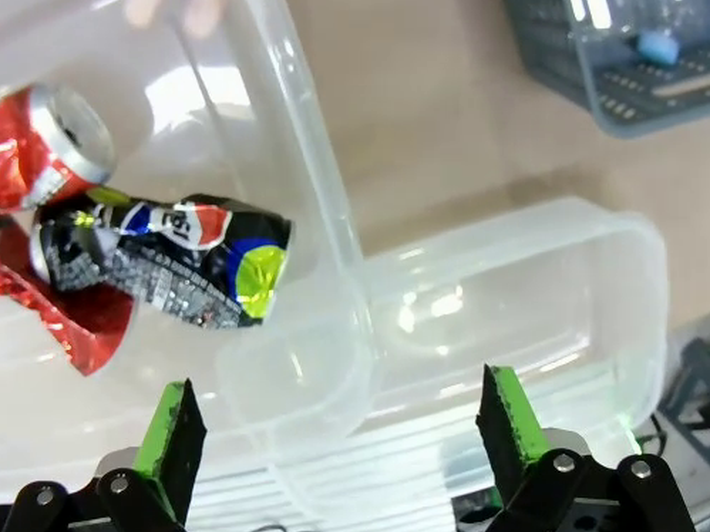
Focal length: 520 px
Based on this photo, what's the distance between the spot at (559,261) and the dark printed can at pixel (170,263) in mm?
341 mm.
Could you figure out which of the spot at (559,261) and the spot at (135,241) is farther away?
The spot at (559,261).
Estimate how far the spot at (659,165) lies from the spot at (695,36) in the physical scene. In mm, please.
120 mm.
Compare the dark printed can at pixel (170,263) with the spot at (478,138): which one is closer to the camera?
The dark printed can at pixel (170,263).
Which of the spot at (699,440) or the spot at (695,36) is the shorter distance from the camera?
The spot at (695,36).
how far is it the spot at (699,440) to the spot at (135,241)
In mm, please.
2007 mm.
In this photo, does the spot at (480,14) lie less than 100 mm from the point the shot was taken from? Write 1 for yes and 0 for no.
0
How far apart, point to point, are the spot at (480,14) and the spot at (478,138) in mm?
94 mm.
